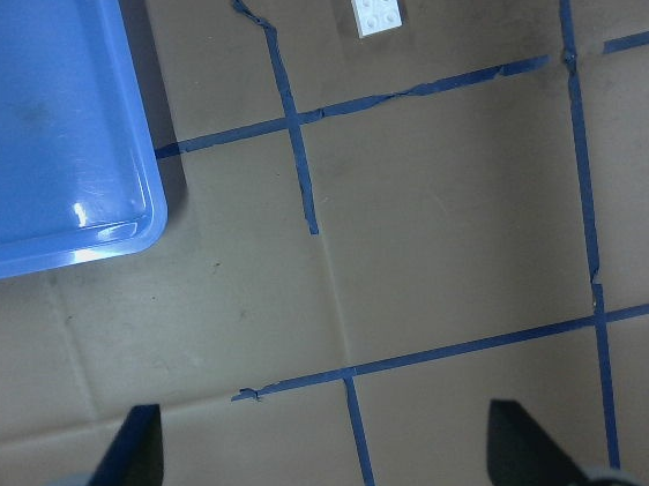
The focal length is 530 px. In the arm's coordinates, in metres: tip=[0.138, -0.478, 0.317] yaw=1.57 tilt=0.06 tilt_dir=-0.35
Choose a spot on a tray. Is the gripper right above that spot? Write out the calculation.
Tray: pixel (20, 117)
Spot straight below the gripper: (303, 232)
Error right in the image ≈ -0.242 m
Error up in the image ≈ 0.106 m
Image right, in the arm's axes = (cos(yaw), sin(yaw)) = (cos(1.57), sin(1.57)) = (0.001, 1.000)
Image up, in the arm's axes = (-sin(yaw), cos(yaw)) = (-1.000, 0.001)
Move = error right × image right + error up × image up = -0.242 × (0.001, 1.000) + 0.106 × (-1.000, 0.001) = (-0.106, -0.242) m
Goal = tip + move = (0.138, -0.478) + (-0.106, -0.242) = (0.032, -0.720) m
Length of the move = √((-0.106)² + (-0.242)²) = 0.264 m
Lined up (within 0.02 m)? 0.264 ≥ 0.02, so no
